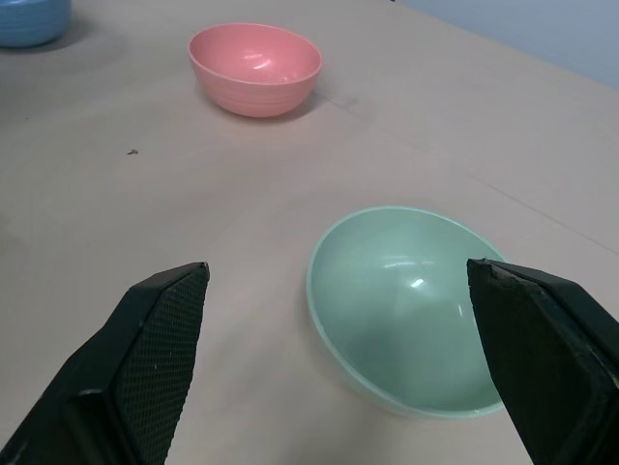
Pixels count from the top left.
Less than 170 mm between the lens and the green bowl at 412,307? (Y/N) N.
What distance is the point at 342,447 from the camera at? I need it in millimetres. 203 mm, roughly.
In this picture, how far from the camera is the point at 315,270? I need it in millimetres. About 230 mm.
Let me check the distance from the point at 315,270 to the point at 381,105. I need it in millimetres. That's roughly 294 mm.
